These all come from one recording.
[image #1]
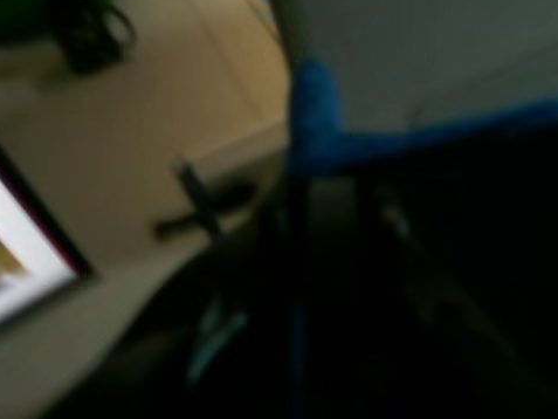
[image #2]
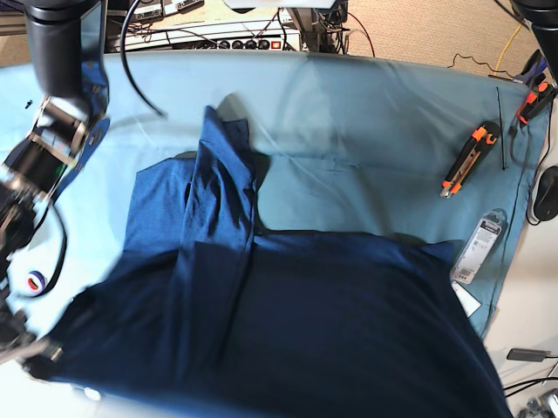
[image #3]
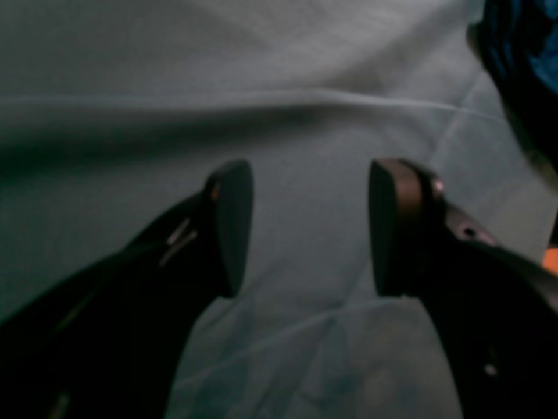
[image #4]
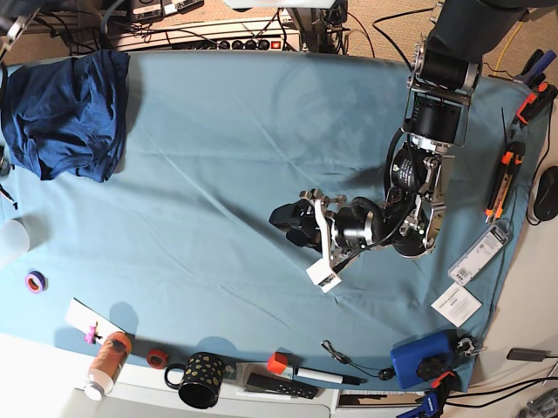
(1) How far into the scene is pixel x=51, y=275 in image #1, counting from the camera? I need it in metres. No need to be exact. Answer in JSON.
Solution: {"answer_m": 0.44}
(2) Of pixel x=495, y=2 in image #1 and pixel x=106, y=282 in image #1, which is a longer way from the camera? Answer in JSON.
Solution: {"answer": "pixel x=106, y=282 in image #1"}
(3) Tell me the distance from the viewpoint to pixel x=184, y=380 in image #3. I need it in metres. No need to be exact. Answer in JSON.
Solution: {"answer_m": 0.16}
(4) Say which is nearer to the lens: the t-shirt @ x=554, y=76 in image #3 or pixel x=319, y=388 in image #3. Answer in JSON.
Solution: {"answer": "pixel x=319, y=388 in image #3"}
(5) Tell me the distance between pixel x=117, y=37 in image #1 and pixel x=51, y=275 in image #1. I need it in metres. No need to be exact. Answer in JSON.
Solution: {"answer_m": 0.71}
